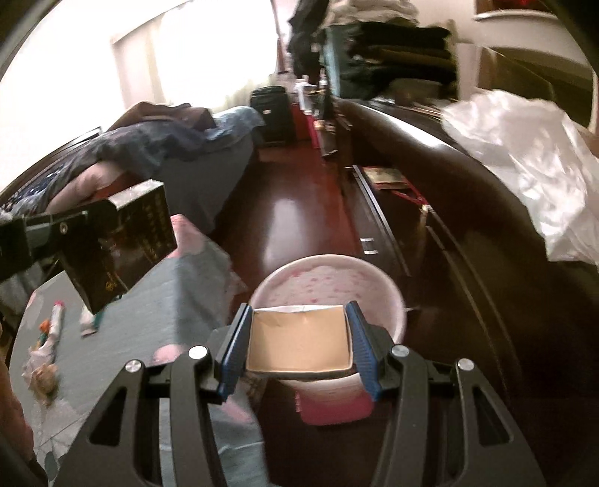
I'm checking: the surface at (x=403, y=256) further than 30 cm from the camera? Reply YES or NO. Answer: YES.
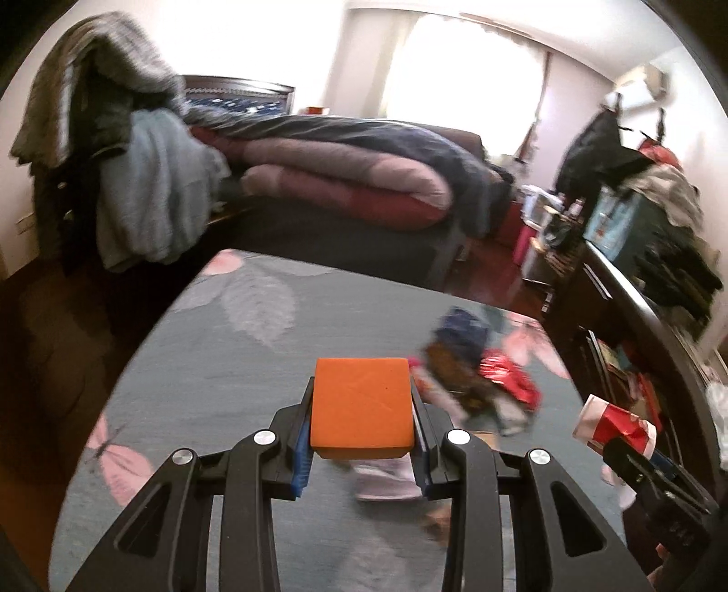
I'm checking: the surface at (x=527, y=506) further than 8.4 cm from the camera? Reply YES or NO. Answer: NO.
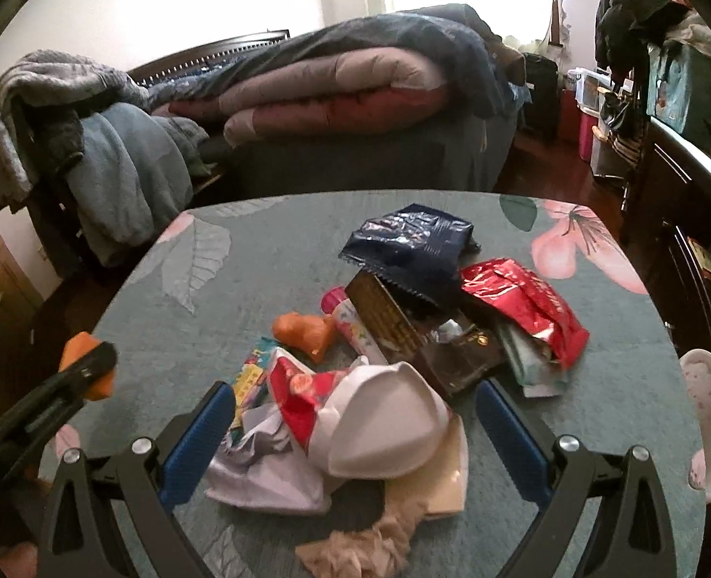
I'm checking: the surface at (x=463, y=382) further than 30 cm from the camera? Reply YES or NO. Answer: NO.
